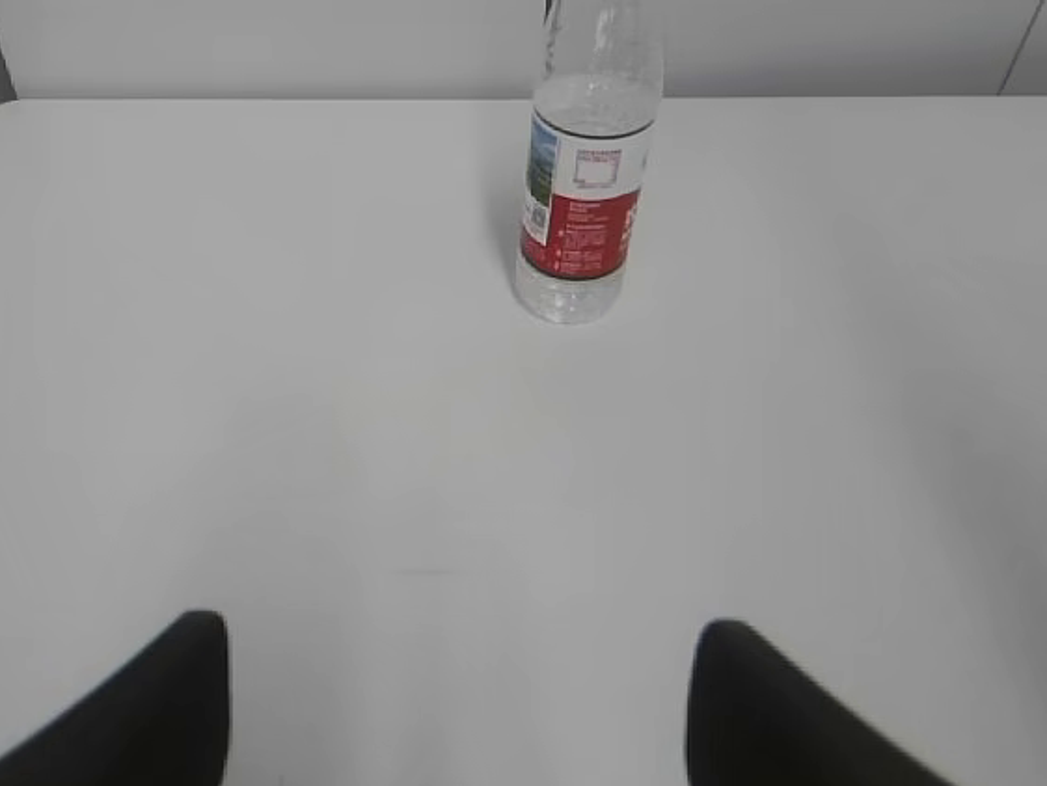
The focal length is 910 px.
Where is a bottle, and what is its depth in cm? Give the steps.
Pixel: (597, 97)
Edges: (531, 150), (645, 167)
Apparent span = √((645 − 531)² + (167 − 150)²) = 115 px
Actual span ≈ 5.5 cm
Depth = focal length × actual span / apparent span = 910 × 5.5 / 115 = 43.5 cm
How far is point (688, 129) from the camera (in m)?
0.649
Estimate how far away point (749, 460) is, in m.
0.432
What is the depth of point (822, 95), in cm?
73.5
